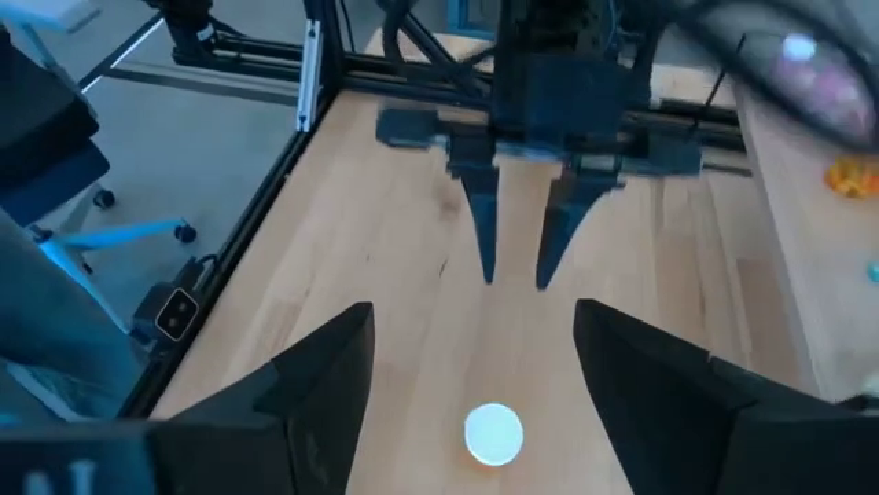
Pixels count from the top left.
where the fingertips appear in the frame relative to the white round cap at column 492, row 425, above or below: above
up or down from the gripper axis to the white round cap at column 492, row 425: down
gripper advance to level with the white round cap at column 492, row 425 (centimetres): 18
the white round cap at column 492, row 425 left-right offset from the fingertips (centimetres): right 3
